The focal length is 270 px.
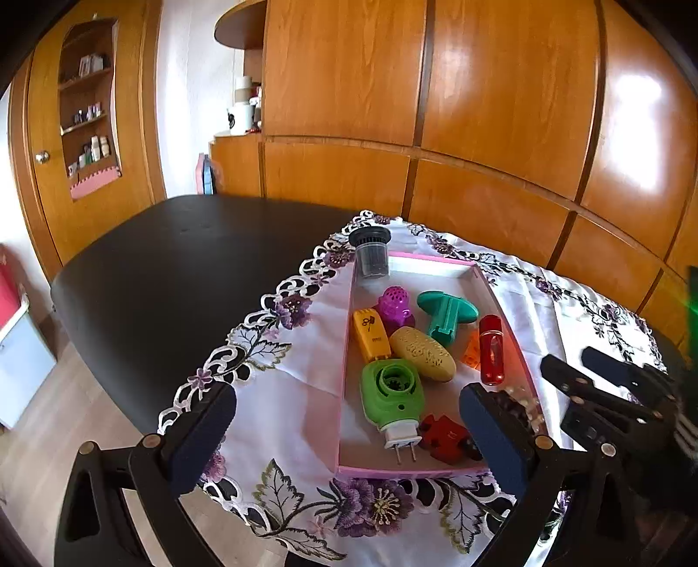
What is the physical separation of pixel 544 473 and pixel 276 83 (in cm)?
74.6

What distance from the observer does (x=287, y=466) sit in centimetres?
18.1

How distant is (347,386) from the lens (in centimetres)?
24.0

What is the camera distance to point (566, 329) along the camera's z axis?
32.9cm

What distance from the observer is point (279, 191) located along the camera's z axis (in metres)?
0.655

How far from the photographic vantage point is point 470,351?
0.842 ft

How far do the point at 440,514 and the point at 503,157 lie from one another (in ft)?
1.937

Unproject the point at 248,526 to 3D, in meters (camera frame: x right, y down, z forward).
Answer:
(-0.077, 0.174, 0.147)

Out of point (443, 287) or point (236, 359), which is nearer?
point (236, 359)

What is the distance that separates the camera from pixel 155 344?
0.266 meters

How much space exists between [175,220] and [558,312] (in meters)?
0.855

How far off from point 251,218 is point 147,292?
288 mm

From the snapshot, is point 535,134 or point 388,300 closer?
point 388,300

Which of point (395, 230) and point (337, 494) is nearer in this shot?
point (337, 494)

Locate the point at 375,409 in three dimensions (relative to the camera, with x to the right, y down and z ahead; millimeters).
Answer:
(22, 81, 196)

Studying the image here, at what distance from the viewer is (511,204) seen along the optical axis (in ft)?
1.546

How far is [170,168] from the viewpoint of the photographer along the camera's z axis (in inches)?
52.08

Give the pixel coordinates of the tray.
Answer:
(348, 394)
